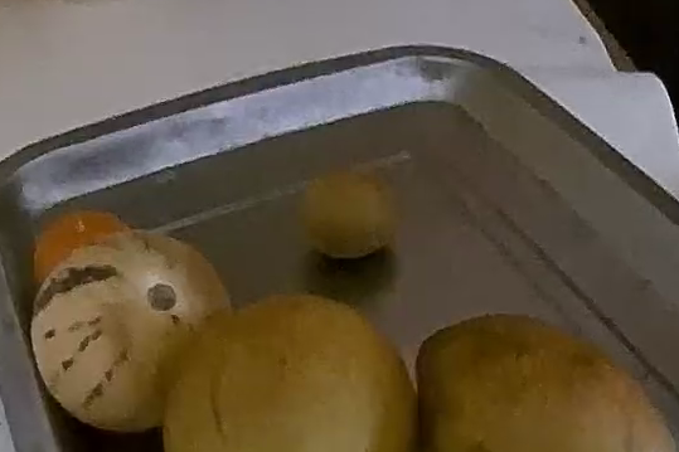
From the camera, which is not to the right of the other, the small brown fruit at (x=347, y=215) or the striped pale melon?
The striped pale melon.
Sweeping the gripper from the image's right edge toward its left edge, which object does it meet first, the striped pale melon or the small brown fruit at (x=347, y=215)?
The small brown fruit.
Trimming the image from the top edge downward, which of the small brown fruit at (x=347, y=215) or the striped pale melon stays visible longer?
The striped pale melon.
